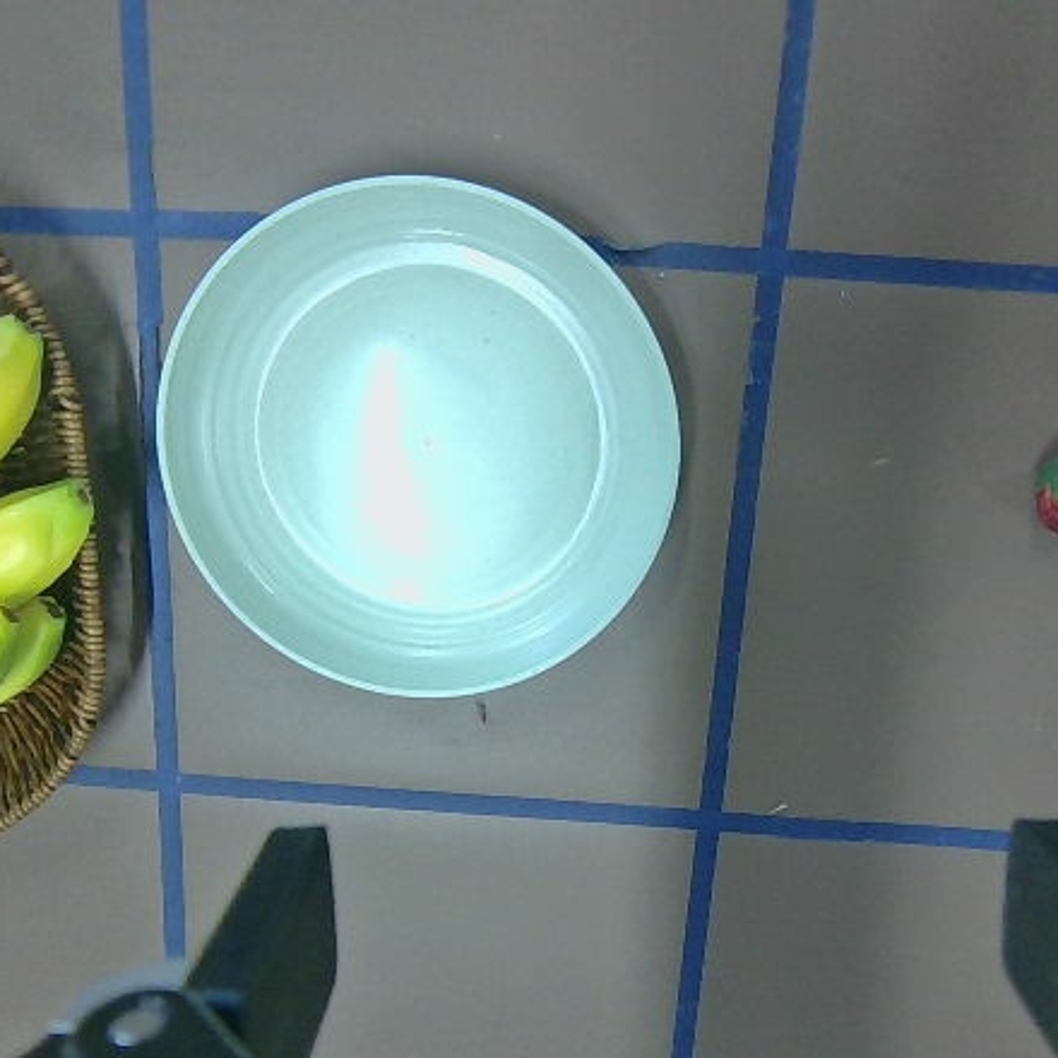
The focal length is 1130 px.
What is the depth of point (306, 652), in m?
0.451
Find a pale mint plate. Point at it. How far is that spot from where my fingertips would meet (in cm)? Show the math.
Where the fingertips would meet: pixel (667, 846), depth ≈ 15.9 cm
Pale mint plate: pixel (419, 419), depth ≈ 44.0 cm
Ahead = object depth − fingertip depth = 44.0 − 15.9 = 28.1 cm
Right of the fingertips ≈ -7.7 cm
Down from the fingertips ≈ -9.9 cm
Total distance = √(ahead² + right² + down²) = √(28.1² + (-7.7)² + (-9.9)²) = 30.8 cm
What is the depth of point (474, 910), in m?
0.513
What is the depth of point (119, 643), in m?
0.479
